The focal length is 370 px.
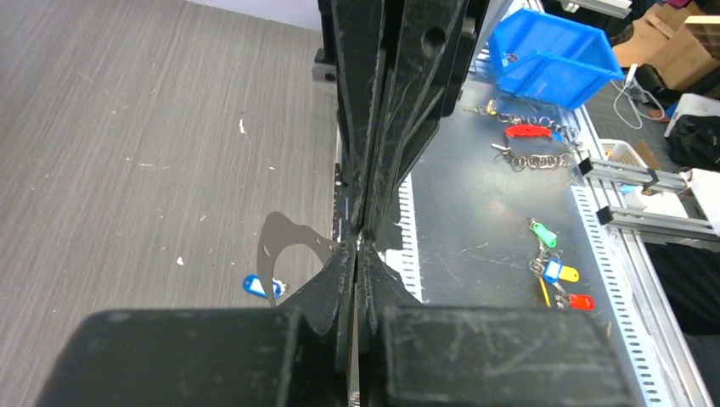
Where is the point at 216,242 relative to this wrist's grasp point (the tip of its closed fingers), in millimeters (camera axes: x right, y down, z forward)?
(-185, 31, 328)

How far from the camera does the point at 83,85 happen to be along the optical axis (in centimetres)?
54.1

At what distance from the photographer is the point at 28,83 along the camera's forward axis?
1.702 ft

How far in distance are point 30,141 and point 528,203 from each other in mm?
761

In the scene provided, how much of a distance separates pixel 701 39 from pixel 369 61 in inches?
141.13

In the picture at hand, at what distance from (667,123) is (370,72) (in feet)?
10.846

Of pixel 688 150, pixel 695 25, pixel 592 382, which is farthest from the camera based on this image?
pixel 695 25

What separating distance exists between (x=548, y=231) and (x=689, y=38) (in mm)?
3027

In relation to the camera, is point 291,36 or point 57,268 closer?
point 57,268

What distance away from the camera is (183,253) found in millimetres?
459

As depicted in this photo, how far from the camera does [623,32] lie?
4.049ft

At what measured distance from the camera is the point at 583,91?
787 mm

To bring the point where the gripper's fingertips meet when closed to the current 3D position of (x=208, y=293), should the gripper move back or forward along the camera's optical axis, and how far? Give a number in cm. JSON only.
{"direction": "forward", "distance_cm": 29.4}

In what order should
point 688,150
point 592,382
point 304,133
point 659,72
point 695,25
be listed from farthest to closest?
point 659,72
point 695,25
point 688,150
point 304,133
point 592,382

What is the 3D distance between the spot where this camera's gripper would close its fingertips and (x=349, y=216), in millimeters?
14

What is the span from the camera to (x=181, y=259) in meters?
0.455

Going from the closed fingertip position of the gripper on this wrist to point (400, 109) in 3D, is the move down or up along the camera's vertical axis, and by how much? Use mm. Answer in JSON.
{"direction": "up", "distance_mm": 54}

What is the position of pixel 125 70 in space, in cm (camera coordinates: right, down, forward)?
(-37.0, -21.4, 57.4)

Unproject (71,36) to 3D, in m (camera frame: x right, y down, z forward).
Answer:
(-0.459, -0.270, 0.578)

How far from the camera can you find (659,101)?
2.709m

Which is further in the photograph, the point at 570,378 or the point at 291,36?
the point at 291,36

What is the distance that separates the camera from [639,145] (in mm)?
1629

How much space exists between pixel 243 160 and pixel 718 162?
2979 millimetres

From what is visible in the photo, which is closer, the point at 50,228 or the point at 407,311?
the point at 407,311

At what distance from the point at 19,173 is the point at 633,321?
911 millimetres

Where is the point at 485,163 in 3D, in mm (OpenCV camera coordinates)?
(231, -79, 676)

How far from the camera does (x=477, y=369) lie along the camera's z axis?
1.23 inches
